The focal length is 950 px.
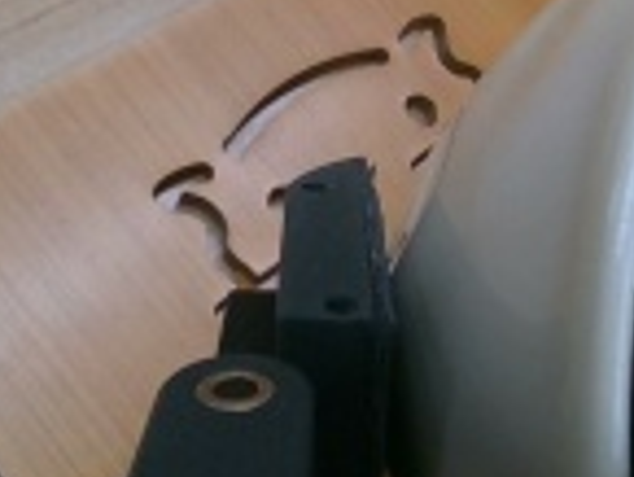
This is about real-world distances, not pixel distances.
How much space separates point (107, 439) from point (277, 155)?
50 mm

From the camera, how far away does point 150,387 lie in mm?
130

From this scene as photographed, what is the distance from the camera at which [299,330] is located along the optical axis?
0.08 m

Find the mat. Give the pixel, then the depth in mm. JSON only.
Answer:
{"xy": [67, 256], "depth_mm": 133}

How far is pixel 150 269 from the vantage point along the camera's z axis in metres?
0.14

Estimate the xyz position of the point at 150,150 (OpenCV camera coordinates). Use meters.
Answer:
(-0.025, -0.013, 0.143)

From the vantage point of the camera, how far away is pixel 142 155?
0.14 meters

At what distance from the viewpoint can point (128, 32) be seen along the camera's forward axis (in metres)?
0.15

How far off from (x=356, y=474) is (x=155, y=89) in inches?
3.20

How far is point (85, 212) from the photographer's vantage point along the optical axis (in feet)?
0.45

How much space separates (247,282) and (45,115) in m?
0.04

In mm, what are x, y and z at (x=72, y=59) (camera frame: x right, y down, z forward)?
(-38, -28, 147)

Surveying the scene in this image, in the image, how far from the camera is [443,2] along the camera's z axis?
17.1 cm

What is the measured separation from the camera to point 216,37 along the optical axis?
0.15 m
